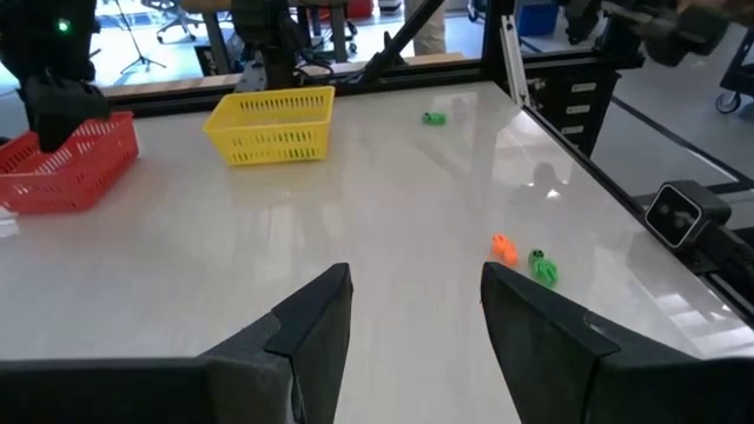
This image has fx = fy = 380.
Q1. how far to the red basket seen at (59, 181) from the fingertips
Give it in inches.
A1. I'd put it at 17.6 inches.

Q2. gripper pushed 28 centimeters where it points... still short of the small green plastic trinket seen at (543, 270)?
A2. Nope.

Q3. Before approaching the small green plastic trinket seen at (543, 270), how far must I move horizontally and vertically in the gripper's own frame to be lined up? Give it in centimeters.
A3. The gripper should go 12.0 centimeters to the right and 8.9 centimeters down.

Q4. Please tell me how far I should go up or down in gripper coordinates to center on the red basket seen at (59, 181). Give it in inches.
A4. The TCP, moving up or down in gripper coordinates to center on the red basket seen at (59, 181), needs to go 1.8 inches down.

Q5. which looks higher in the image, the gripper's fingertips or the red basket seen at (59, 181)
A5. In the image, the red basket seen at (59, 181) appears higher than the gripper's fingertips.

